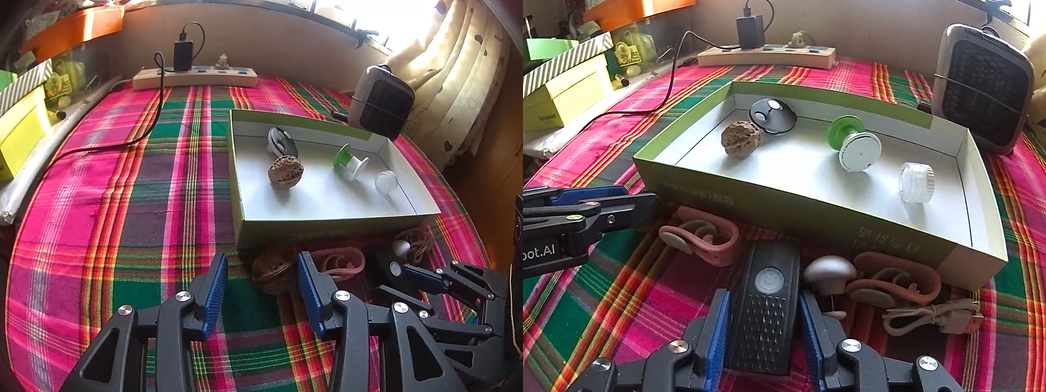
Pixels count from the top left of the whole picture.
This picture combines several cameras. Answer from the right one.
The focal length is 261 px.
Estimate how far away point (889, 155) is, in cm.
19.4
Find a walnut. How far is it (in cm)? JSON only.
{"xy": [741, 139], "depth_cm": 18.4}
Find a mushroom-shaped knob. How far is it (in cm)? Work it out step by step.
Pixel: (829, 273)
Endpoints: (816, 291), (842, 256)
Span in the image = sqrt((842 - 816)^2 + (291 - 256)^2) = 44 px
True span ≈ 2.0 cm
Distance = focal length * true span / span in the image = 261 * 2.0 / 44 = 11.9 cm
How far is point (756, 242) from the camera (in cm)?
12.8
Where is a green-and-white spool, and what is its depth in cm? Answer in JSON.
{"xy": [854, 143], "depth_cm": 16.2}
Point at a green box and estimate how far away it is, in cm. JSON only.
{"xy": [788, 202], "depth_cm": 12.9}
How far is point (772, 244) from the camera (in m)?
0.126
